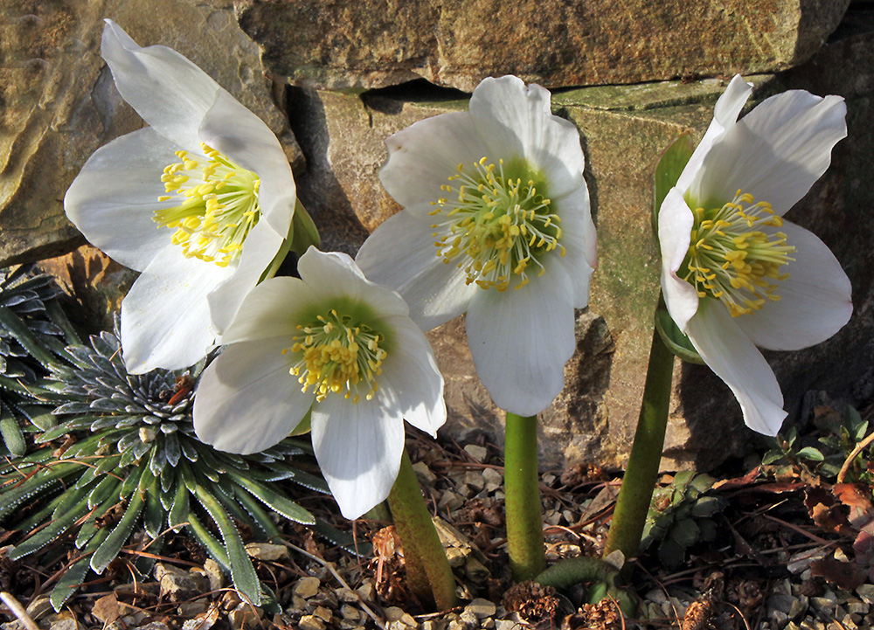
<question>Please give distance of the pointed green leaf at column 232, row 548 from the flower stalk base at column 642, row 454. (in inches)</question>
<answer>4.5</answer>
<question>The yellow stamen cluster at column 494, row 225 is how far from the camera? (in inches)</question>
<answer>9.7</answer>
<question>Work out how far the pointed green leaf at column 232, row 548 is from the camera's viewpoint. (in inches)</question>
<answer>12.5</answer>
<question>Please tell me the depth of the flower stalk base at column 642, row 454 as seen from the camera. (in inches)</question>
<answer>11.0</answer>
